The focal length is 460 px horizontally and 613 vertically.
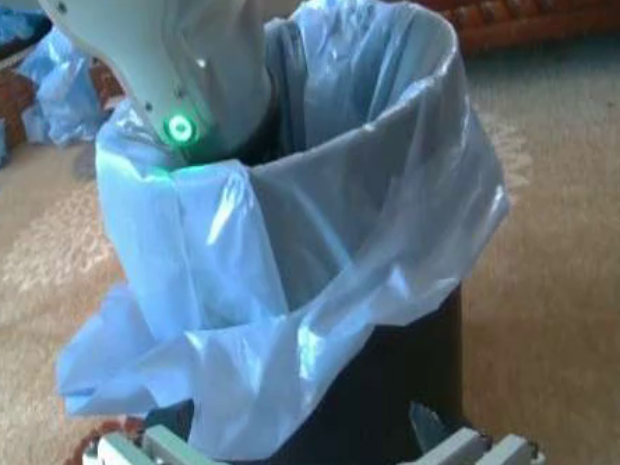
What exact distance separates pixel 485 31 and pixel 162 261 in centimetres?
69.1

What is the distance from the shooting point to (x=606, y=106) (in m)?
0.727

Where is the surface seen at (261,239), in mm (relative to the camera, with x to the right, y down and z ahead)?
(-22, 2, 203)

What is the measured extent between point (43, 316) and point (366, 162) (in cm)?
64.3

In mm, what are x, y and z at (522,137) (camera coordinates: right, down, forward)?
(323, -108, 723)

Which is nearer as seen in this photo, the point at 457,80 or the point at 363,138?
the point at 363,138

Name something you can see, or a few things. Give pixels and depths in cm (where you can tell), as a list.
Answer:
- trash bin [405,369]
- garbage bag [299,242]: 20.6 cm

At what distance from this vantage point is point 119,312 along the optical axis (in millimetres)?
262

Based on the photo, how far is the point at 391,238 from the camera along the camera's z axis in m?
0.213

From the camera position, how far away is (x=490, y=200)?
23.7 centimetres

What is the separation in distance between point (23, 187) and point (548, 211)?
1119mm

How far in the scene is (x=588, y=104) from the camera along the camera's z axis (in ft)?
2.453

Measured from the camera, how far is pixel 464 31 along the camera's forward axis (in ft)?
2.554

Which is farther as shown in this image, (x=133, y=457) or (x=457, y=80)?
(x=457, y=80)

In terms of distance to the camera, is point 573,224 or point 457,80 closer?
point 457,80

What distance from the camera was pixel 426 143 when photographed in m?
0.215

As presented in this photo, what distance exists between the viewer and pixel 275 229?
0.204 meters

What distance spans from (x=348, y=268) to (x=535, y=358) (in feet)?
1.007
